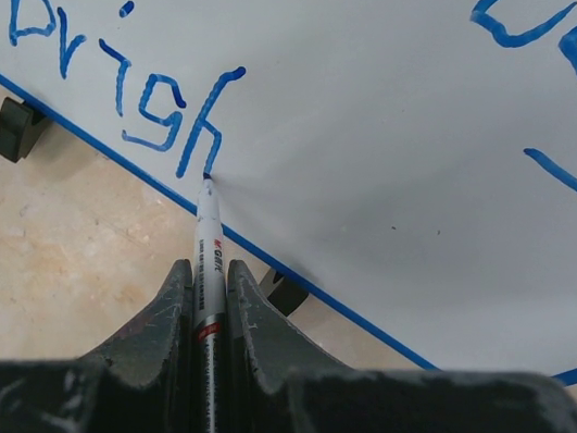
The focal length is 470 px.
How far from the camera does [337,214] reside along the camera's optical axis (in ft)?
0.59

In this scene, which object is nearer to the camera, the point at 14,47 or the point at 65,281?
the point at 14,47

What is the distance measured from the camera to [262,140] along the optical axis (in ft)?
0.56

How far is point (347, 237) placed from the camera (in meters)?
0.18

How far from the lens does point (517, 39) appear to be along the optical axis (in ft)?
0.39

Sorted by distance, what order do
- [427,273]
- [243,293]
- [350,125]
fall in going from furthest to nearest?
[427,273]
[350,125]
[243,293]

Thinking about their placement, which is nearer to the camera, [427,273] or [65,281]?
[427,273]

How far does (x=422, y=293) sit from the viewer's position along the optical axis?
0.19 metres

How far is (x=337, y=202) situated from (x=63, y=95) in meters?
0.13

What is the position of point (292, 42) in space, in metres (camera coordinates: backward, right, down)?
(-0.141, 0.001, -0.052)

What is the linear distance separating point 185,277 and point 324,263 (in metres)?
0.09

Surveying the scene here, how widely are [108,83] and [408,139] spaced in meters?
0.12

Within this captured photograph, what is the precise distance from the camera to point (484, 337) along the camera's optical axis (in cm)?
19.0

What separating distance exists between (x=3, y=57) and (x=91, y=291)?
0.12 m

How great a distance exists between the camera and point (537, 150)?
5.33 inches

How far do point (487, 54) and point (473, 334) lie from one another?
4.38 inches

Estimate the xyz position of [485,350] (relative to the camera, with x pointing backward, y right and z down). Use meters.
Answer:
(-0.195, 0.076, 0.052)

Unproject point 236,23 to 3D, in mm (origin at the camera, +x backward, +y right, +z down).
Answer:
(-143, -16, -60)

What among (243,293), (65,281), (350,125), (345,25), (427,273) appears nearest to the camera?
(243,293)

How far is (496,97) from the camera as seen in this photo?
130mm

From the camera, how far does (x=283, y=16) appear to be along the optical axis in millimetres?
136

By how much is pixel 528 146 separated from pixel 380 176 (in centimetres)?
4.3

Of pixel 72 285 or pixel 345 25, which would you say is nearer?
pixel 345 25
